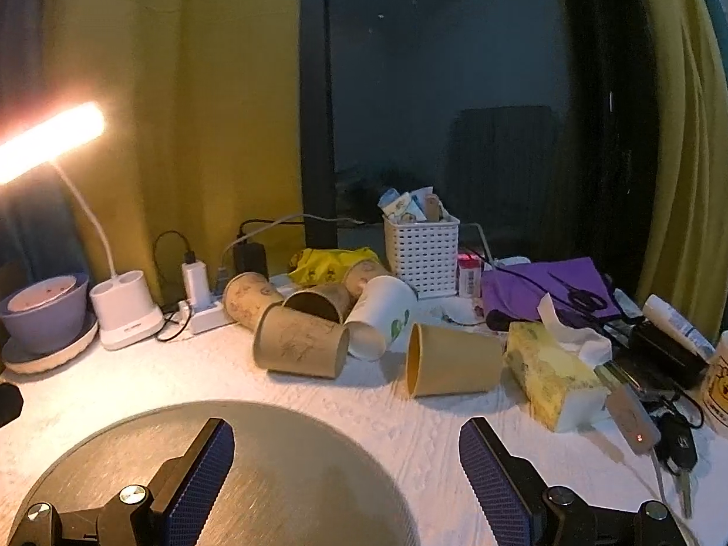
Prompt: Scanning the photo from right to left, which object comes up first: the tan cup located at (451, 359) or the power strip?
Response: the tan cup

Prompt: From the camera's view, which side of the power strip should I push, right or left, to slide it away from the tan cup located at (451, 359)?
Response: right

Prompt: Moving the lit desk lamp away from the photo's centre by pushing: which side is the pusher on, left or right?
Response: right

Prompt: Turn the photo upside down with a half-turn. Is the brown cup located at (300, 342) then to the right or left of the lit desk lamp?
Response: left

Prompt: If the purple bowl located at (43, 310) were knocked straight sideways toward the farther of the photo's left and right edges, which edge would it head for, left or right?
Response: right

